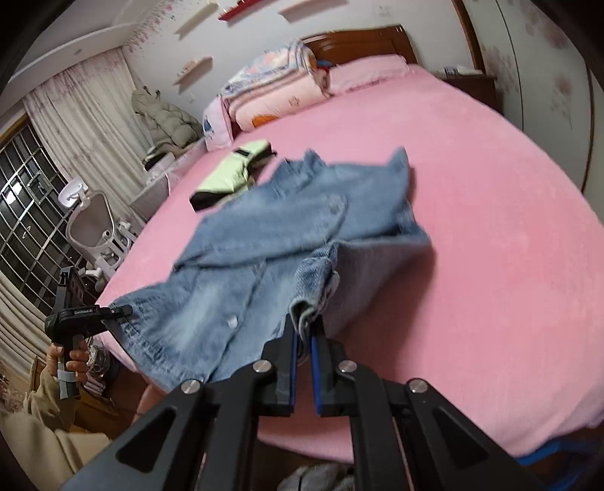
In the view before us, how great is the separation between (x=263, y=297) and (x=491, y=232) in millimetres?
348

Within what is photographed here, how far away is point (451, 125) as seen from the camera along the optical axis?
0.462 m

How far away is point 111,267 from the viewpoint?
120.0 centimetres

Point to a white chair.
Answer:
(94, 223)

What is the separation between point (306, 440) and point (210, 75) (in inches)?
104.15

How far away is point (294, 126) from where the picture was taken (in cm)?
100.2

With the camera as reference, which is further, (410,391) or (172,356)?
(172,356)

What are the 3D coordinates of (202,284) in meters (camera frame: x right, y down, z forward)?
(-0.215, 0.051, 0.457)

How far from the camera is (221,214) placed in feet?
2.010

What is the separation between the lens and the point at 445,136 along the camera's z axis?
436 millimetres

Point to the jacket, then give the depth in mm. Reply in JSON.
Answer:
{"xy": [264, 234], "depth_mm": 456}

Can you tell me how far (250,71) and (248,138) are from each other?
49.7cm

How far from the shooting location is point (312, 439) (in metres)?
0.188

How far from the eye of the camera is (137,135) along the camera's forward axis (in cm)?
166.1

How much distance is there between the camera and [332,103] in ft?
3.579

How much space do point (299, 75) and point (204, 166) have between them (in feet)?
2.748

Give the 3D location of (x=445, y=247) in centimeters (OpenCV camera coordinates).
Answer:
(18.6, -1.7, 25.8)

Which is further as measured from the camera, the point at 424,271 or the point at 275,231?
the point at 275,231

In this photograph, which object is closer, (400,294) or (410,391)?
(410,391)
